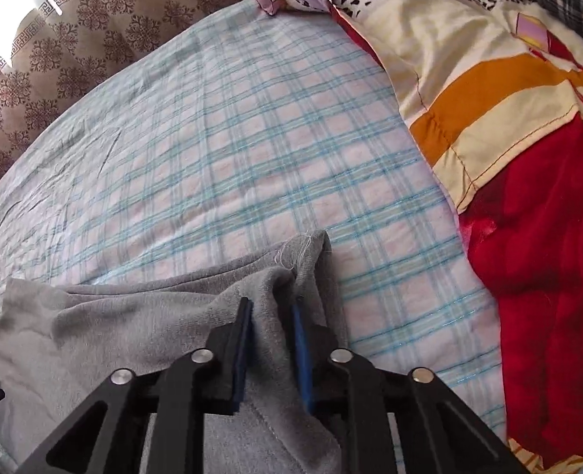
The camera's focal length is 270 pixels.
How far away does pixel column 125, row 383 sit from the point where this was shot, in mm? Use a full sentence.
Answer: The distance between the lens and pixel column 125, row 383 is 57 millimetres.
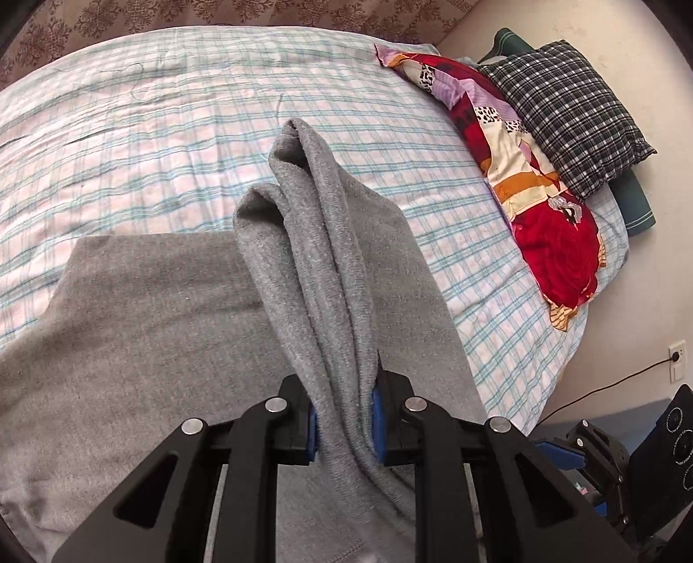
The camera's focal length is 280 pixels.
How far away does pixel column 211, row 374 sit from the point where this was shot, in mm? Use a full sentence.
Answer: The distance between the lens and pixel column 211, row 374 is 160 millimetres.
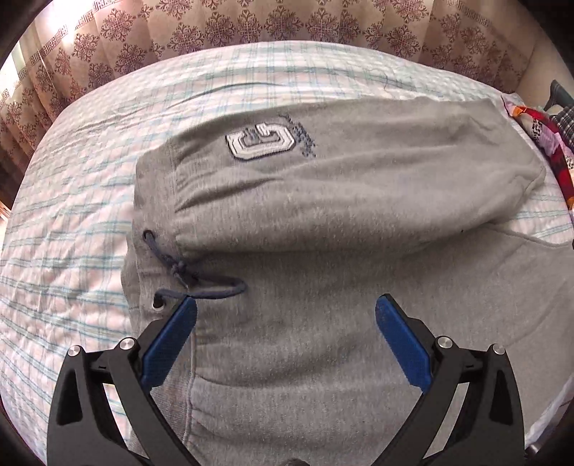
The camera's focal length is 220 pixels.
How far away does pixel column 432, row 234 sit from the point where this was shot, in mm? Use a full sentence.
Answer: The distance between the lens and pixel column 432, row 234 is 129 millimetres.
